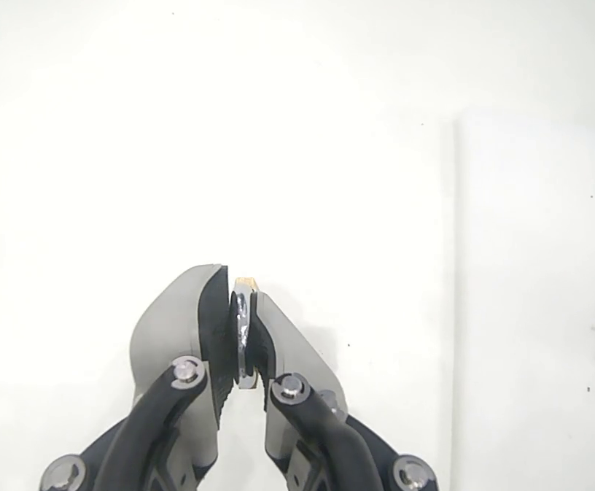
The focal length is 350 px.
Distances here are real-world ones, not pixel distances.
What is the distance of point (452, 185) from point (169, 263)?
149mm

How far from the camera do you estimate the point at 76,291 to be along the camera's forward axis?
16.3 centimetres

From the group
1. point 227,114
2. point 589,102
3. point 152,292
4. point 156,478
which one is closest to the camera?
point 156,478

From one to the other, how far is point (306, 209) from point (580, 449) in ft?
0.58

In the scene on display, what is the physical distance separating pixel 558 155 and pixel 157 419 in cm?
23.0

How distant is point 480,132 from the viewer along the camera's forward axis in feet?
0.67

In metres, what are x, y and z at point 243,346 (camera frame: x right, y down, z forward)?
(-0.017, 0.032, 0.106)

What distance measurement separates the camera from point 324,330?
0.558 ft

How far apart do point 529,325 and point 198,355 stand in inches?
6.53

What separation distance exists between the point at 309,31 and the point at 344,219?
4.32 inches

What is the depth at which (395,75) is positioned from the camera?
0.21m

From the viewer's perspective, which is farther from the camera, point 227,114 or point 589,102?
point 589,102

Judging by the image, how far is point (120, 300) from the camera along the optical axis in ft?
0.54

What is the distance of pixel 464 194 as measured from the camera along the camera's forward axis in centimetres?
19.4

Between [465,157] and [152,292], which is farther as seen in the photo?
[465,157]

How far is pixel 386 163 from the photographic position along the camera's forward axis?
0.638 ft

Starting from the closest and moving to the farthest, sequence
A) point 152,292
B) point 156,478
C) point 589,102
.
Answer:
point 156,478, point 152,292, point 589,102

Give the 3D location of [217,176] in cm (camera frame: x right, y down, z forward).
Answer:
(-4.2, -3.6, 18.5)

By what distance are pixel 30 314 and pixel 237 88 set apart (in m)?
0.16

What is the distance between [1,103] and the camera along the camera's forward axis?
0.18 m

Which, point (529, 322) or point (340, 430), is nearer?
point (340, 430)

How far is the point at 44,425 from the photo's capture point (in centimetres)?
14.4

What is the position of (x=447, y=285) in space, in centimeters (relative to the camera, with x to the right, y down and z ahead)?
(7.3, 2.0, 18.1)
